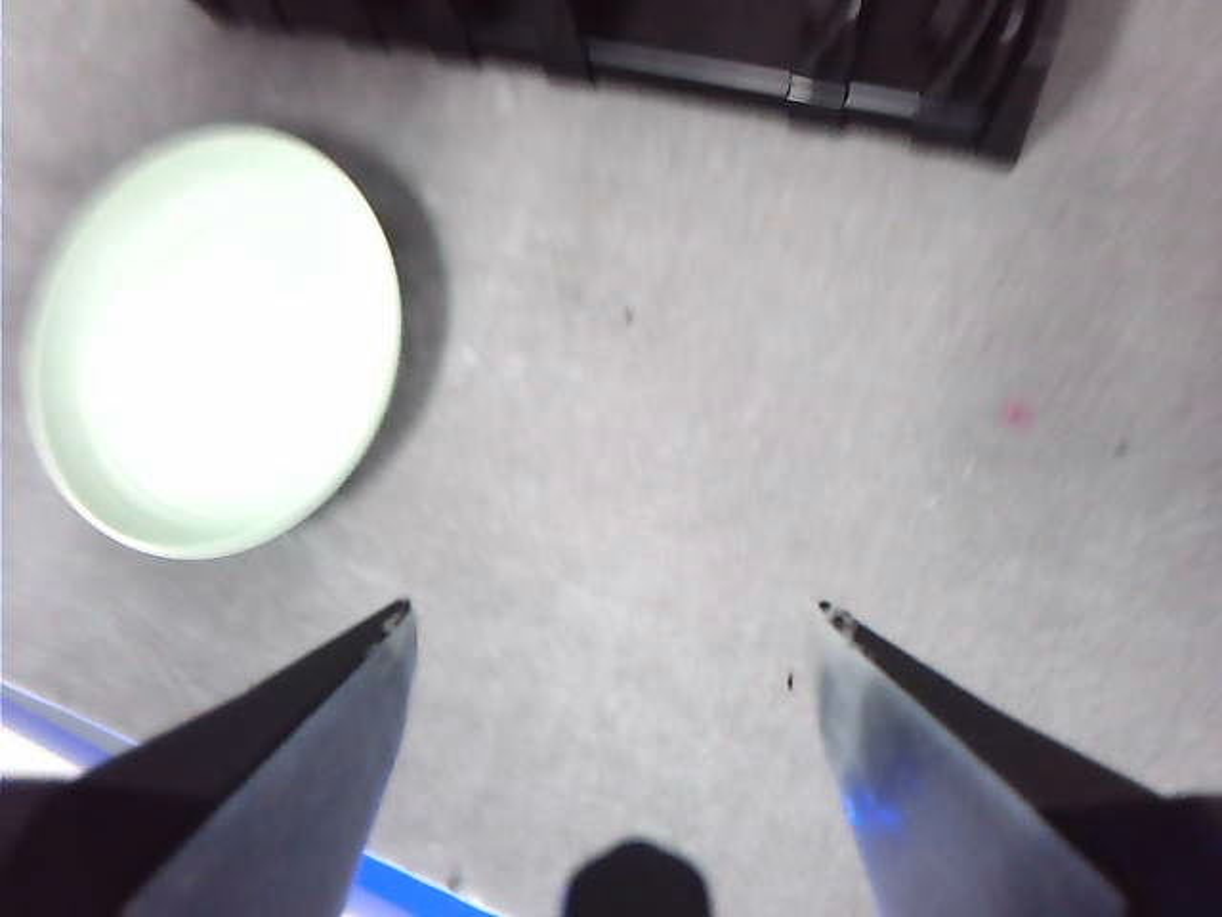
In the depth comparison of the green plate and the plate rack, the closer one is the plate rack.
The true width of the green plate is 197 millimetres.
